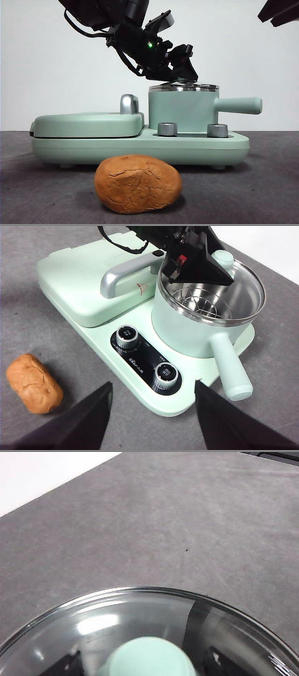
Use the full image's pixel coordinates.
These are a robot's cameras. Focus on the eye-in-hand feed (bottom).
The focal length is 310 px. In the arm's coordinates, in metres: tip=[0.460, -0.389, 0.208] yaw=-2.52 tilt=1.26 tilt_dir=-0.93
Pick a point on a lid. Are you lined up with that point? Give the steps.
Lid: pixel (55, 637)
Spot straight below the gripper: (146, 658)
Gap right in the picture ~ -0.050 m
Gap up in the picture ~ 0.035 m
Picture right, in the arm's axes = (cos(yaw), sin(yaw)) = (cos(-2.52), sin(-2.52)) = (-0.813, -0.582)
Picture up, in the arm's axes = (-sin(yaw), cos(yaw)) = (0.582, -0.813)
Move = gap right * picture right + gap up * picture up = -0.050 * (-0.813, -0.582) + 0.035 * (0.582, -0.813) = (0.061, 0.001) m
Goal = tip + move = (0.460, -0.389) + (0.061, 0.001) = (0.521, -0.388) m
Distance to move = sqrt(0.061**2 + 0.001**2) = 0.061 m
Lined up (within 0.02 m)? 0.061 >= 0.02, so no
